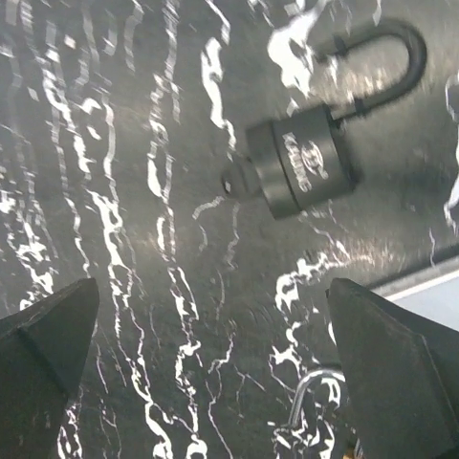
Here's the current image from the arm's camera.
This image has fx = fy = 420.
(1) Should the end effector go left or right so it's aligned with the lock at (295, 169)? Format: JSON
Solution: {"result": "right"}
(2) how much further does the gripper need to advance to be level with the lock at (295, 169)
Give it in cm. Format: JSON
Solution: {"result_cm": 9.2}
